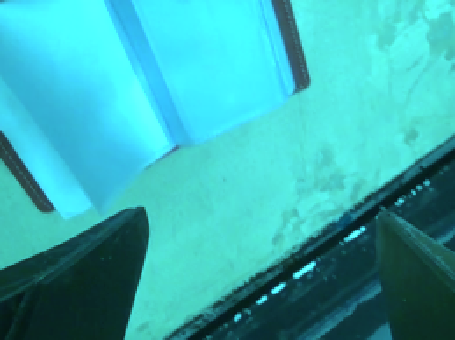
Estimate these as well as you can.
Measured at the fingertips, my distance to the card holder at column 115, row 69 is 11.2 centimeters.
